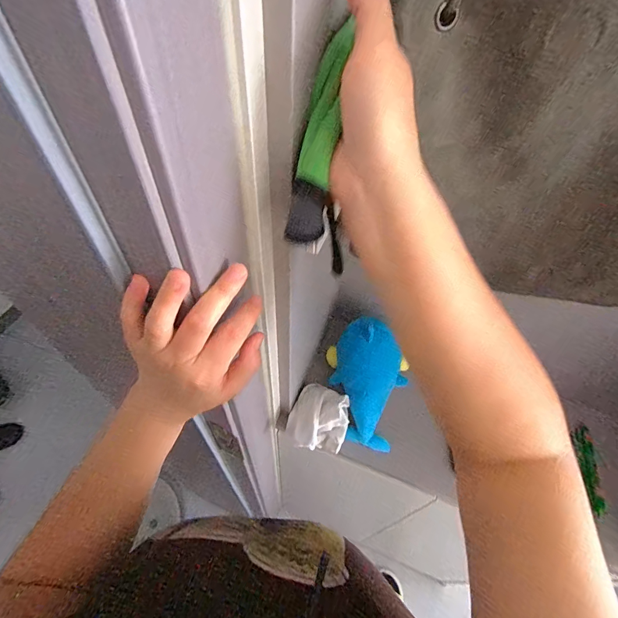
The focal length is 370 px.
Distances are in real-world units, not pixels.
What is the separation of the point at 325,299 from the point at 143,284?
380 millimetres

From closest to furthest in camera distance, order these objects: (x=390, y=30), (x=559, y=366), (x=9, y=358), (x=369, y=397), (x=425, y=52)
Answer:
(x=390, y=30) < (x=425, y=52) < (x=369, y=397) < (x=559, y=366) < (x=9, y=358)

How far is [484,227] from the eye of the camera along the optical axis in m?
0.42

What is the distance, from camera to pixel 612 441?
0.61 metres

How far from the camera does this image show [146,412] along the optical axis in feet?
1.07

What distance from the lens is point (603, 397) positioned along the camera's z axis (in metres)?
0.64

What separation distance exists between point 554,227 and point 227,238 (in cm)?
34.8

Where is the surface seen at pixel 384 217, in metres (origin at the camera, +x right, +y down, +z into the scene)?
(0.044, -0.053, 0.215)

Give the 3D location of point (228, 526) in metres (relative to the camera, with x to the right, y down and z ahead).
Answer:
(-0.068, 0.182, 0.312)

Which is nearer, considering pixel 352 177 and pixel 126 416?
pixel 352 177

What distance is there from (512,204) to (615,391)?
45.2cm

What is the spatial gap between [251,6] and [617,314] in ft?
2.44

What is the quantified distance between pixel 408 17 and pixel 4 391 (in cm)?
212.6

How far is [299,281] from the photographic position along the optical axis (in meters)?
0.58

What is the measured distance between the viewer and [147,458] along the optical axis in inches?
13.14

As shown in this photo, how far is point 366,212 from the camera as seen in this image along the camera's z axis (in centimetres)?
21.9

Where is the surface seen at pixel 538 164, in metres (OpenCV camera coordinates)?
(0.224, -0.141, 0.363)

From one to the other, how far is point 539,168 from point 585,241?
0.309 feet

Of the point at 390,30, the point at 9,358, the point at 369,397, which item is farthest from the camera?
the point at 9,358

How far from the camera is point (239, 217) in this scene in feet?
0.86

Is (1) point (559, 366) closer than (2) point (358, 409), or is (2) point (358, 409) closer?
(2) point (358, 409)

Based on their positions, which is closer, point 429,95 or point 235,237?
point 235,237

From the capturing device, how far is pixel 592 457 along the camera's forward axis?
627 mm
